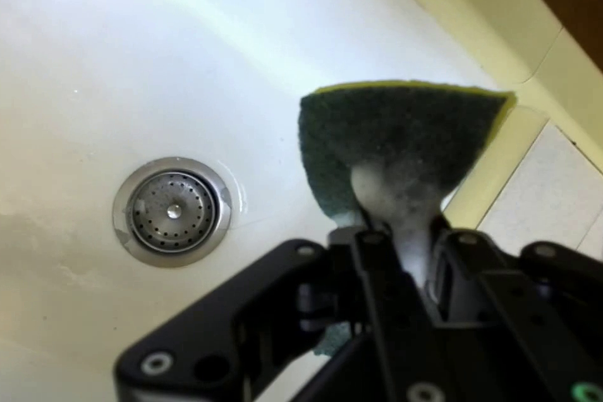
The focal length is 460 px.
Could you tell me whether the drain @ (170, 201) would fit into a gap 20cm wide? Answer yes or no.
yes
